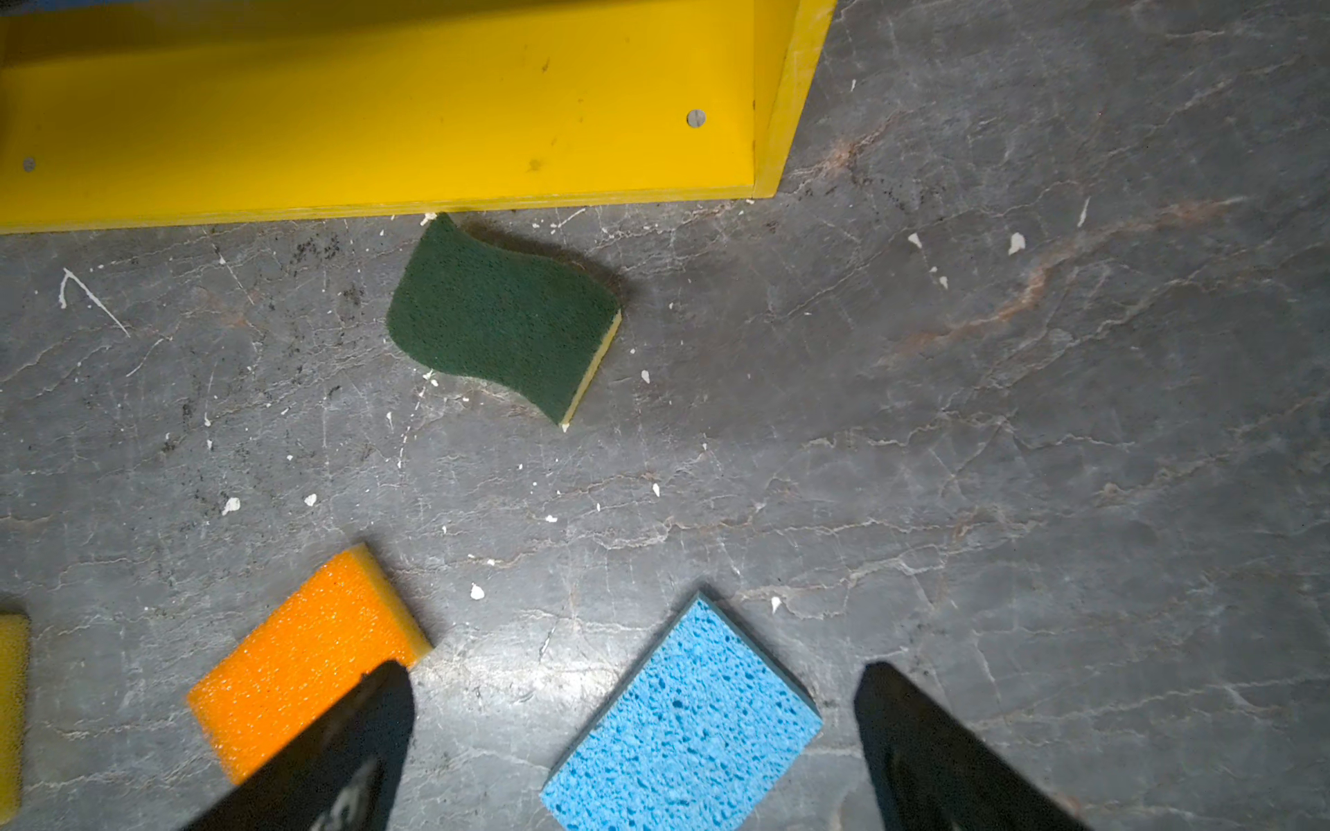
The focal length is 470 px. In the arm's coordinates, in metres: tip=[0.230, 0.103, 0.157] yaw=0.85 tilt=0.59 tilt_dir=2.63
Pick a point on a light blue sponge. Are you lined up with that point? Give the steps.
Light blue sponge: pixel (690, 746)
Where the gripper would land: (670, 551)
Offset right in the image ≈ 0.009 m
Offset up in the image ≈ -0.081 m
Image right, in the arm's axes = (cos(yaw), sin(yaw)) = (cos(0.85), sin(0.85)) = (0.660, 0.751)
Image up, in the arm's axes = (-sin(yaw), cos(yaw)) = (-0.751, 0.660)
Move = offset right × image right + offset up × image up = 0.009 × (0.660, 0.751) + (-0.081) × (-0.751, 0.660) = (0.067, -0.047) m
Goal = tip + move = (0.230, 0.103) + (0.067, -0.047) = (0.297, 0.056) m
Length of the move = √(0.067² + (-0.047)²) = 0.082 m
Lined up (within 0.02 m)? 0.082 ≥ 0.02, so no
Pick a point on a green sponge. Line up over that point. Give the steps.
Green sponge: pixel (501, 316)
Where the gripper would land: (670, 551)
Offset right in the image ≈ -0.083 m
Offset up in the image ≈ 0.112 m
Image right, in the arm's axes = (cos(yaw), sin(yaw)) = (cos(0.85), sin(0.85)) = (0.660, 0.751)
Image up, in the arm's axes = (-sin(yaw), cos(yaw)) = (-0.751, 0.660)
Move = offset right × image right + offset up × image up = -0.083 × (0.660, 0.751) + 0.112 × (-0.751, 0.660) = (-0.139, 0.012) m
Goal = tip + move = (0.230, 0.103) + (-0.139, 0.012) = (0.091, 0.115) m
Length of the move = √((-0.139)² + 0.012²) = 0.140 m
Already lined up (within 0.02 m)? 0.140 ≥ 0.02, so no
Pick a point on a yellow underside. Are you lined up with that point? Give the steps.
Yellow underside: pixel (201, 111)
Where the gripper would land: (670, 551)
Offset right in the image ≈ -0.284 m
Offset up in the image ≈ 0.247 m
Image right, in the arm's axes = (cos(yaw), sin(yaw)) = (cos(0.85), sin(0.85)) = (0.660, 0.751)
Image up, in the arm's axes = (-sin(yaw), cos(yaw)) = (-0.751, 0.660)
Move = offset right × image right + offset up × image up = -0.284 × (0.660, 0.751) + 0.247 × (-0.751, 0.660) = (-0.373, -0.050) m
Goal = tip + move = (0.230, 0.103) + (-0.373, -0.050) = (-0.143, 0.053) m
Length of the move = √((-0.373)² + (-0.050)²) = 0.376 m
Lined up (within 0.02 m)? 0.376 ≥ 0.02, so no
